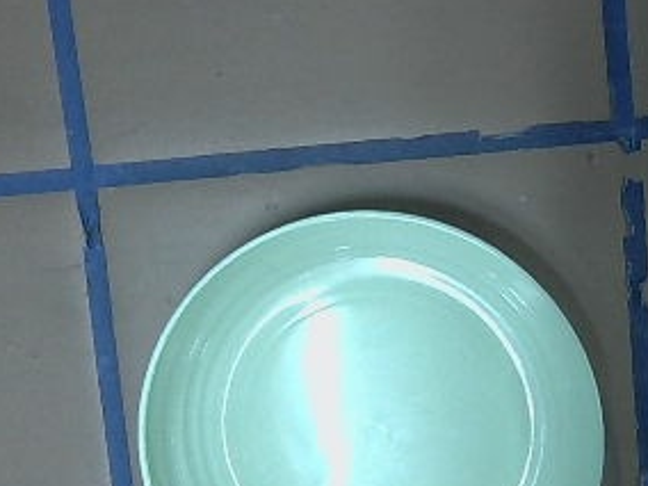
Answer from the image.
> how far is the point at (10, 462) from the point at (366, 284) in real life
(in cm) Roughly is fine.
19 centimetres.
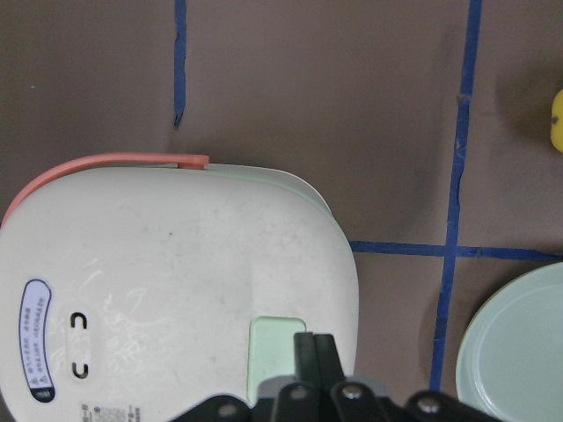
> how far is the point at (99, 132) from the point at (398, 82) in real life
(in cm) Roughly is fine.
26 centimetres.
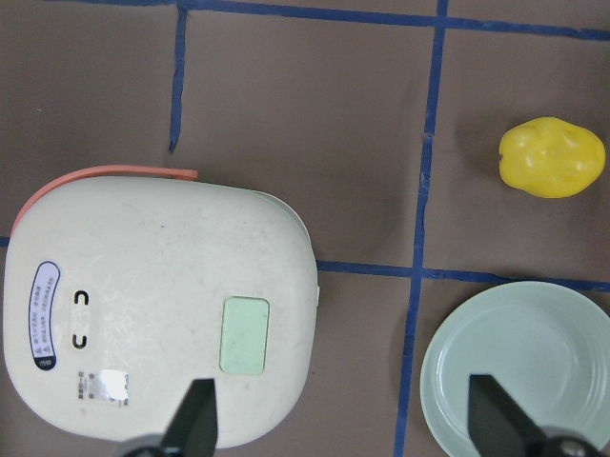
> how far is the point at (401, 113) from the point at (535, 441) in real life
(in cm) Roughly is fine.
35 centimetres.
